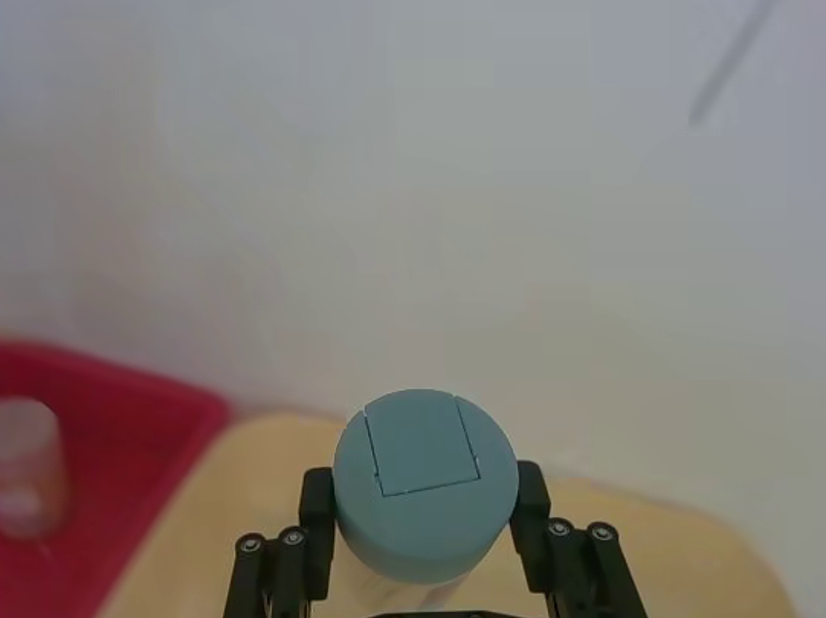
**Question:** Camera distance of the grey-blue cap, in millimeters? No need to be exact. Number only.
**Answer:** 161

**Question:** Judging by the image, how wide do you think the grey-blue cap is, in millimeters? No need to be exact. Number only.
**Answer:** 49

